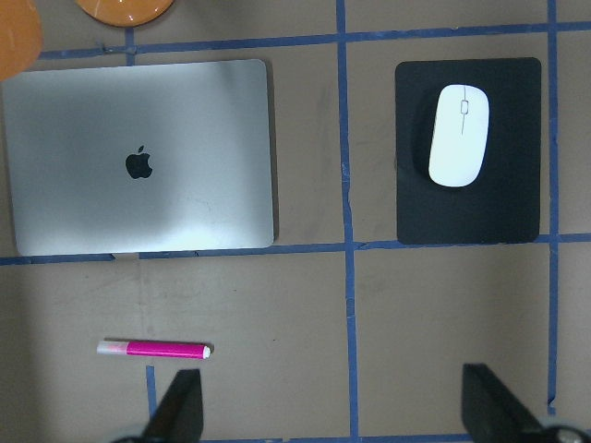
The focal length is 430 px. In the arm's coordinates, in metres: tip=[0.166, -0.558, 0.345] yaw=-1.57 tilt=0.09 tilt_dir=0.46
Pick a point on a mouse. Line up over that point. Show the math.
Mouse: at (460, 129)
Going straight down, the gripper lands at: (320, 265)
Error right in the picture ≈ 0.154 m
Error up in the picture ≈ 0.151 m
Picture right, in the arm's axes = (cos(yaw), sin(yaw)) = (cos(-1.57), sin(-1.57)) = (0.001, -1.000)
Picture up, in the arm's axes = (-sin(yaw), cos(yaw)) = (1.000, 0.001)
Move = error right × picture right + error up × picture up = 0.154 × (0.001, -1.000) + 0.151 × (1.000, 0.001) = (0.151, -0.154) m
Target = tip + move = (0.166, -0.558) + (0.151, -0.154) = (0.317, -0.712) m
Length of the move = √(0.151² + (-0.154)²) = 0.216 m
Lined up before moving (within 0.02 m)? 0.216 ≥ 0.02, so no
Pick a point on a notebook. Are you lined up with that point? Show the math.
Notebook: at (134, 159)
Going straight down, the gripper lands at: (320, 265)
Error right in the picture ≈ -0.212 m
Error up in the picture ≈ 0.127 m
Picture right, in the arm's axes = (cos(yaw), sin(yaw)) = (cos(-1.57), sin(-1.57)) = (0.001, -1.000)
Picture up, in the arm's axes = (-sin(yaw), cos(yaw)) = (1.000, 0.001)
Move = error right × picture right + error up × picture up = -0.212 × (0.001, -1.000) + 0.127 × (1.000, 0.001) = (0.127, 0.212) m
Target = tip + move = (0.166, -0.558) + (0.127, 0.212) = (0.293, -0.346) m
Length of the move = √(0.127² + 0.212²) = 0.247 m
Lined up (within 0.02 m)? 0.247 ≥ 0.02, so no
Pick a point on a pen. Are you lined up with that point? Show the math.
Pen: at (114, 348)
Going straight down, the gripper lands at: (320, 265)
Error right in the picture ≈ -0.249 m
Error up in the picture ≈ -0.097 m
Picture right, in the arm's axes = (cos(yaw), sin(yaw)) = (cos(-1.57), sin(-1.57)) = (0.001, -1.000)
Picture up, in the arm's axes = (-sin(yaw), cos(yaw)) = (1.000, 0.001)
Move = error right × picture right + error up × picture up = -0.249 × (0.001, -1.000) + (-0.097) × (1.000, 0.001) = (-0.097, 0.249) m
Target = tip + move = (0.166, -0.558) + (-0.097, 0.249) = (0.069, -0.309) m
Length of the move = √((-0.097)² + 0.249²) = 0.267 m
Lined up (within 0.02 m)? 0.267 ≥ 0.02, so no
